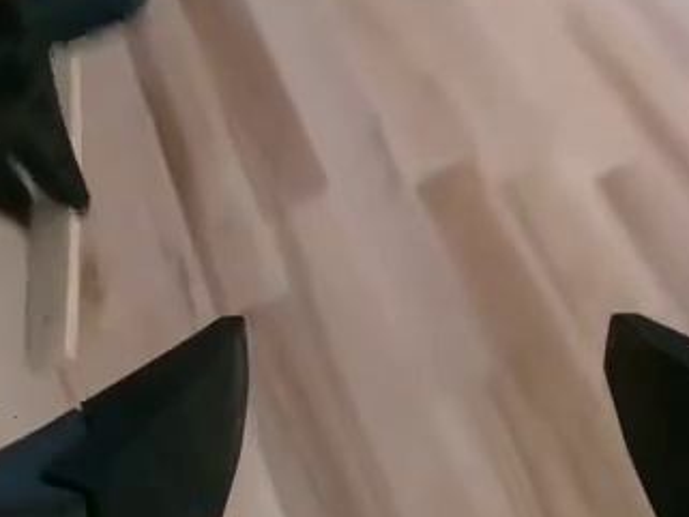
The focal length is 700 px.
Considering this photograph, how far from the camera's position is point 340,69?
1.451ft

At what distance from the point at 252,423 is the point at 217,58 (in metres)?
0.241

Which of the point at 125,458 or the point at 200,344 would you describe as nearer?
the point at 125,458

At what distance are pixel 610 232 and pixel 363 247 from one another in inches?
5.34

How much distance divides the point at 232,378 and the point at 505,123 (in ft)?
1.133

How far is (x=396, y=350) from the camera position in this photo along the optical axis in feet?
1.210

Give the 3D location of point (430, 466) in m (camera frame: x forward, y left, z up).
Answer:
(0.345, -0.043, -0.102)

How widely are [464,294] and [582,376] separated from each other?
0.238 feet

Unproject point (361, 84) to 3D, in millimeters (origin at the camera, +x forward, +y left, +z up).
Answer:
(435, -11, 110)

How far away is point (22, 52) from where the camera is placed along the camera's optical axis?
213 mm

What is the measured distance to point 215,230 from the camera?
0.414m

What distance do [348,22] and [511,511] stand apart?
0.313 meters

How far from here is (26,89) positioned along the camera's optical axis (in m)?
0.226

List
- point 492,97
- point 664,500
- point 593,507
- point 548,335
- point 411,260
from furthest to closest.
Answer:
point 492,97
point 411,260
point 548,335
point 593,507
point 664,500

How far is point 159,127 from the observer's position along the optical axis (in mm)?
449

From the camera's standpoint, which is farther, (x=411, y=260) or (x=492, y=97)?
(x=492, y=97)

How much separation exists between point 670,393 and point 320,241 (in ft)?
1.049

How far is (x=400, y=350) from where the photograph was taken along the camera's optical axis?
1.208 ft

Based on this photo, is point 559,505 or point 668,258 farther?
point 668,258

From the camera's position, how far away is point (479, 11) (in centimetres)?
44.1

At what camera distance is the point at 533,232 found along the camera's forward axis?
379 millimetres

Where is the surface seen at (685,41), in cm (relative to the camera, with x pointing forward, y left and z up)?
(40.7, -20.8, 13.2)

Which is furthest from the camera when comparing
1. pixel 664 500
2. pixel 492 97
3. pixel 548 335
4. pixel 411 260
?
pixel 492 97
